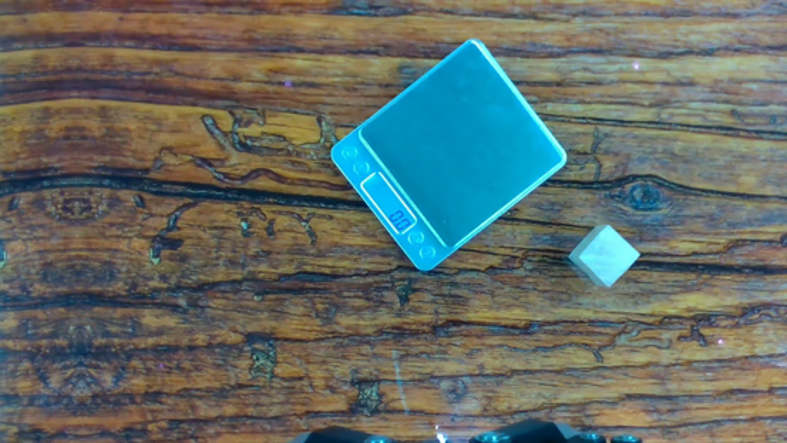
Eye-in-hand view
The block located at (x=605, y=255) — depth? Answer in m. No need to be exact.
0.41m
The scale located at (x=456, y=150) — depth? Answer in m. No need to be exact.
0.43m
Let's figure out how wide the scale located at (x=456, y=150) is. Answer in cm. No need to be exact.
13cm
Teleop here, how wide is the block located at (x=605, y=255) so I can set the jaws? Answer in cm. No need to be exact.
3cm
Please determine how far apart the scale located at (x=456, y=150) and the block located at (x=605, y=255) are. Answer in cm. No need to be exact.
12cm
